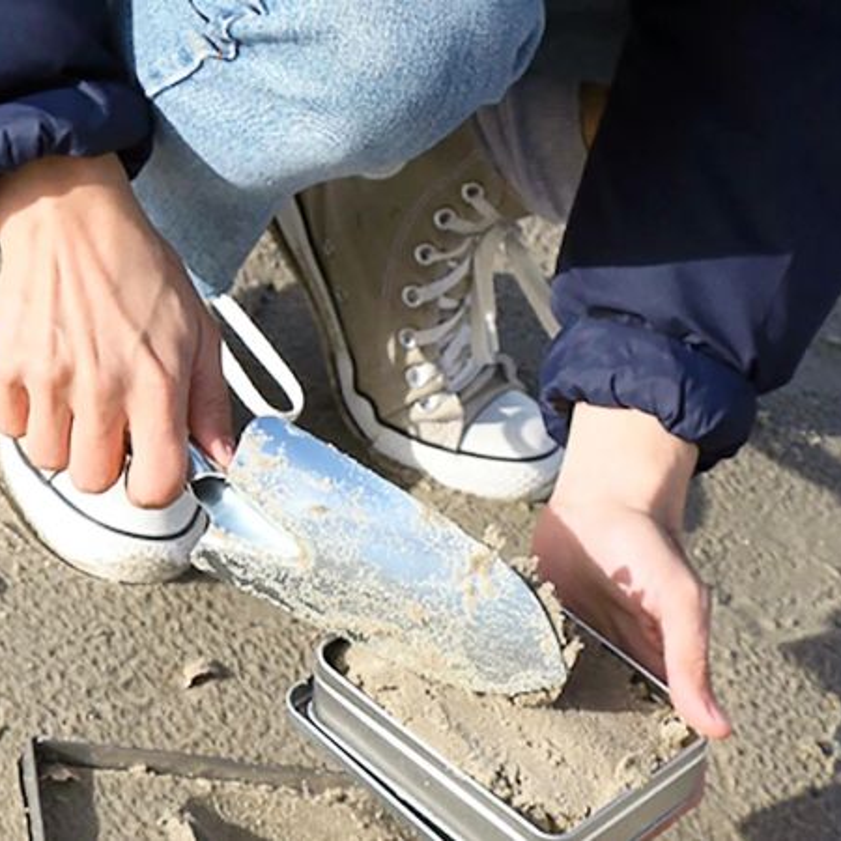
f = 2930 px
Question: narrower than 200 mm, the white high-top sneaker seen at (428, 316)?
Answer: yes

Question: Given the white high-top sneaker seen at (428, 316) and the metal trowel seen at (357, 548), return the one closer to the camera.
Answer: Pretty sure it's the metal trowel.

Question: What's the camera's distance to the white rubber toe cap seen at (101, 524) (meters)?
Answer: Around 1.341 m.

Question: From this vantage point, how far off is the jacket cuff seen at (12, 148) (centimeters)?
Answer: Estimated at 109.5 cm.

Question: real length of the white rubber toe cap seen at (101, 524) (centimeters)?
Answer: It measures roughly 9.5 cm.

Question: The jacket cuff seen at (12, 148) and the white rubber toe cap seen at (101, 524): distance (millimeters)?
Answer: Roughly 288 mm in a straight line.

